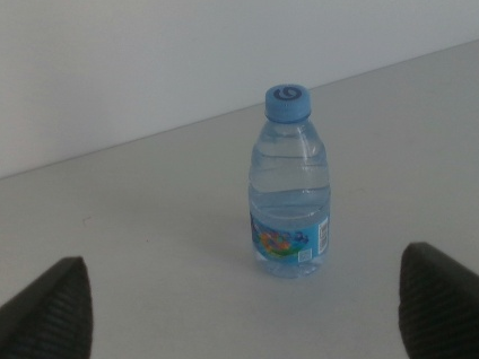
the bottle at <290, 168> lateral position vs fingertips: right by 1.5 in
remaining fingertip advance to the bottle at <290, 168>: 9.8 in
